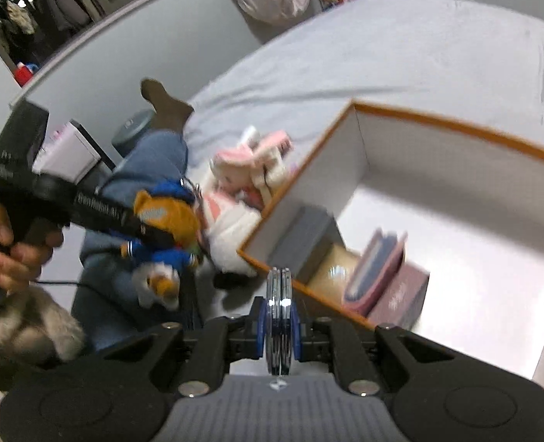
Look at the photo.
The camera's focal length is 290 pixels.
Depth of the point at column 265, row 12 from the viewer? 1615 mm.
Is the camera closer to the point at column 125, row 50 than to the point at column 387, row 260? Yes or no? No.
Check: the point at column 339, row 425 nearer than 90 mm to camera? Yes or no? Yes.
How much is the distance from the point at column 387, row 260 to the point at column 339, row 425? 173 mm.
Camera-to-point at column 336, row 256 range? 270 mm.
